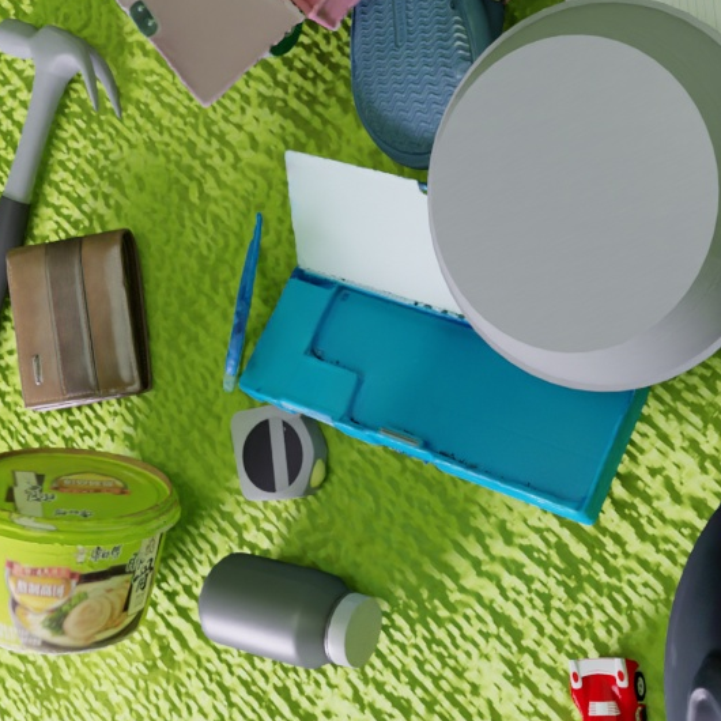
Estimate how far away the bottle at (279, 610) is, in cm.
77.5
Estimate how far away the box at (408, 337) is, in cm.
73.7
